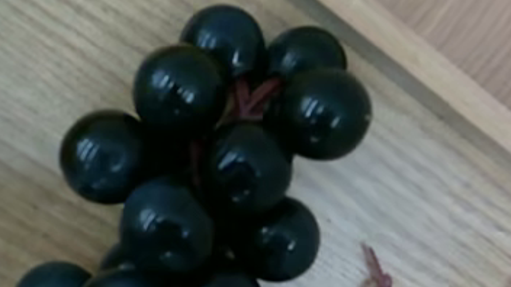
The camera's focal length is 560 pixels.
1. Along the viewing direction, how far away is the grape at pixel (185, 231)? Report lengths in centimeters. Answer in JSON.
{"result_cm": 11.3}
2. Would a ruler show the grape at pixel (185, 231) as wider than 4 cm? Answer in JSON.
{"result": false}
